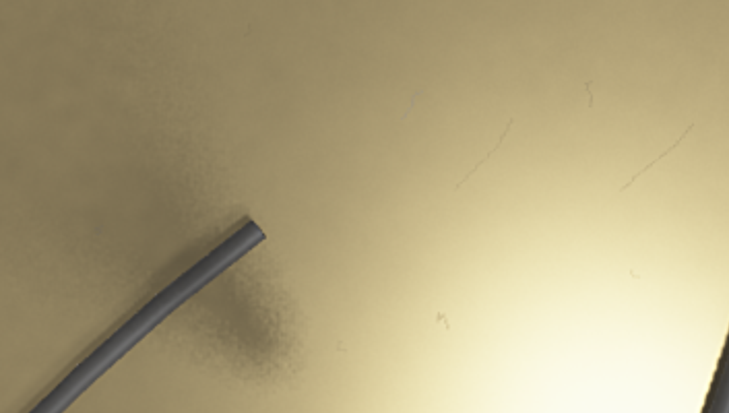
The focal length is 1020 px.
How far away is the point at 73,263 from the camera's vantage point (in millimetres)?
215

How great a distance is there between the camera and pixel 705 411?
0.22 m

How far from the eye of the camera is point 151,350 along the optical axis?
0.22 metres

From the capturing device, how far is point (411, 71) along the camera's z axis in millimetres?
218
